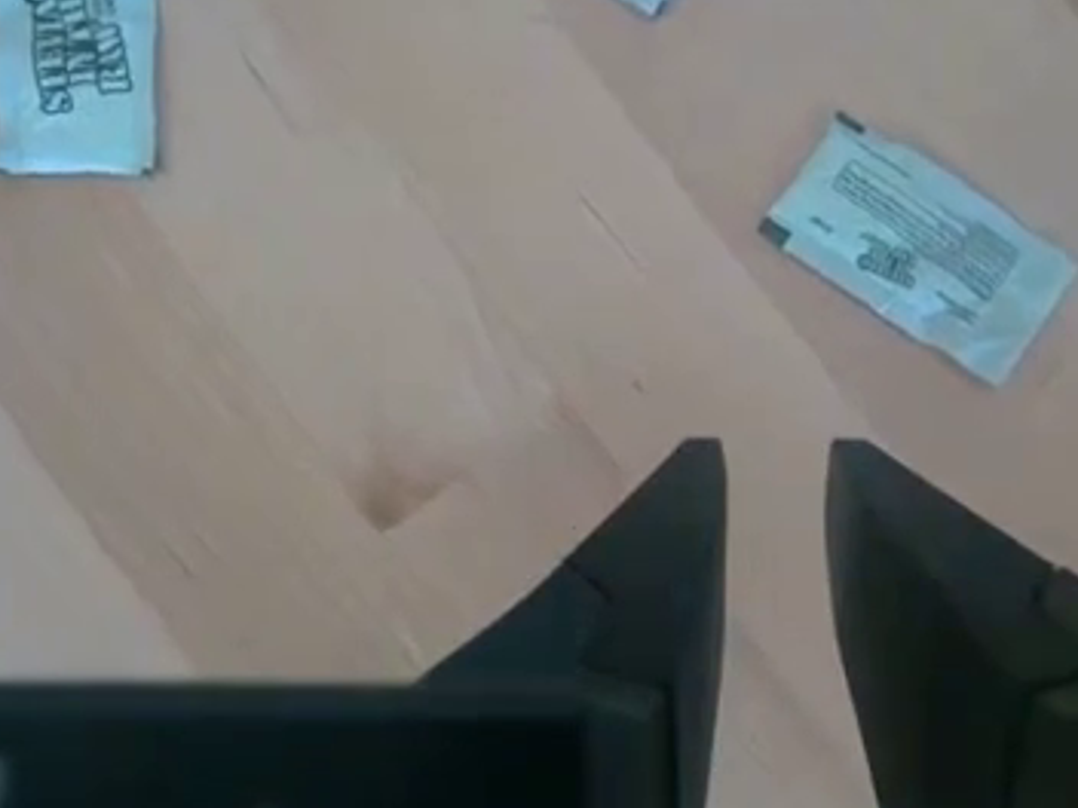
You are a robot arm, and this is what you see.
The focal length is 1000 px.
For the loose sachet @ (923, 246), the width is 3cm.
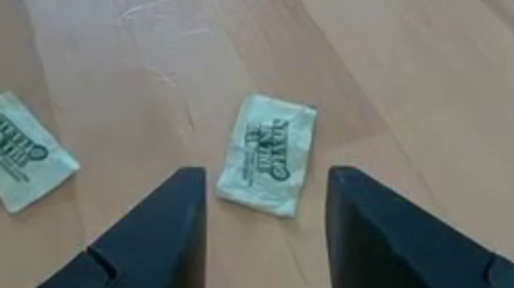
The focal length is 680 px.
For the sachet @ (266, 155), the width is 4cm.
